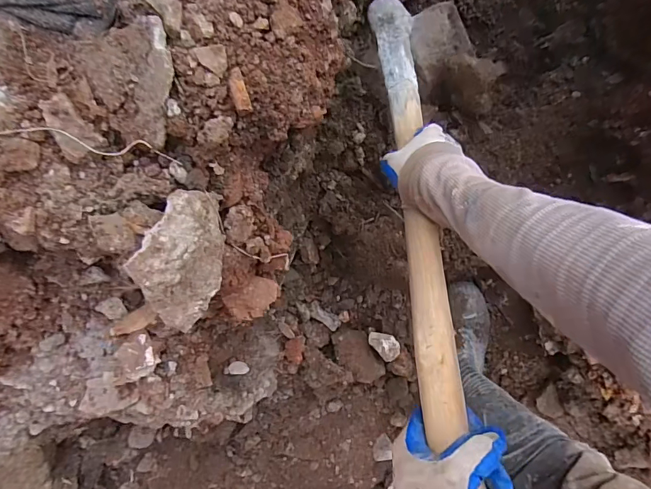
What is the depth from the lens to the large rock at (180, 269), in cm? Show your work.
Opposite edges: (217, 201), (149, 305)
True size across the line of sight ≈ 12.5 cm
Size in the image = √((217 - 149)² + (305 - 201)²) = 124 px
Focal length ≈ 420 px
Depth = focal length × true size / size in the image = 420 × 12.5 / 124 = 42.3 cm
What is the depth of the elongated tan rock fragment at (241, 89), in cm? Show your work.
Opposite edges: (231, 69), (245, 112)
True size across the line of sight ≈ 4.3 cm
Size in the image = √((245 - 231)² + (112 - 69)²) = 45 px
Depth = focal length × true size / size in the image = 420 × 4.3 / 45 = 40.1 cm
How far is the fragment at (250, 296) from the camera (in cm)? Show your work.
Opposite edges: (230, 314), (277, 283)
True size across the line of sight ≈ 7.3 cm
Size in the image = √((277 - 230)² + (314 - 283)²) = 56 px
Depth = focal length × true size / size in the image = 420 × 7.3 / 56 = 54.8 cm
